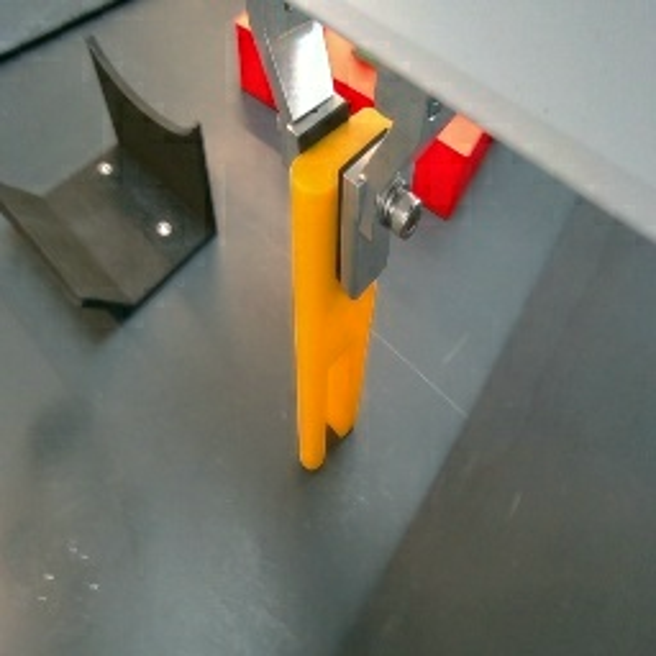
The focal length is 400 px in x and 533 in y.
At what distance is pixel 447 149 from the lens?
30.1 centimetres

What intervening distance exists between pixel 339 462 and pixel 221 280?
0.132 meters

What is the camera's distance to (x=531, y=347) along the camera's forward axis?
0.841 ft

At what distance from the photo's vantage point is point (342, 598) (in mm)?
210

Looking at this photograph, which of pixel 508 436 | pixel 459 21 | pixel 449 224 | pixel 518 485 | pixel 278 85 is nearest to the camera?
pixel 459 21

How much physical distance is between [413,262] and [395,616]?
0.628 ft

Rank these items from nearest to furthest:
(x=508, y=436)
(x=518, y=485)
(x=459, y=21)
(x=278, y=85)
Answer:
(x=459, y=21) → (x=278, y=85) → (x=518, y=485) → (x=508, y=436)

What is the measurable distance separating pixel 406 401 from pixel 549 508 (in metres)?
0.099

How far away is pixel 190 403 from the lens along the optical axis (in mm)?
252

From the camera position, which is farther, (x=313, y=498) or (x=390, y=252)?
(x=390, y=252)

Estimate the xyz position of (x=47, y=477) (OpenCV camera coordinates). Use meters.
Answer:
(-0.157, 0.065, 0.227)

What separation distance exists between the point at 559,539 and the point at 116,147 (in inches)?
14.67

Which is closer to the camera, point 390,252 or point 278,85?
point 278,85

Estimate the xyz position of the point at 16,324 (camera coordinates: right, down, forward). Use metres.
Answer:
(-0.206, -0.002, 0.269)

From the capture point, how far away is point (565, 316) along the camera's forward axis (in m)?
0.257

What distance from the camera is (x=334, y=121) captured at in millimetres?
132

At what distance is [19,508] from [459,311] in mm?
292

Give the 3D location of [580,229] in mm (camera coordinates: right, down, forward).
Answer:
(207, -59, 316)

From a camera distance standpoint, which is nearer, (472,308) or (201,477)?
(201,477)

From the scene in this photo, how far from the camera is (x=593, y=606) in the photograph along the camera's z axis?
14.3 cm

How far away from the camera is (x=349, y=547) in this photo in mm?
220

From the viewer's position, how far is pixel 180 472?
0.233 meters

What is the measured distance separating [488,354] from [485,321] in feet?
0.070
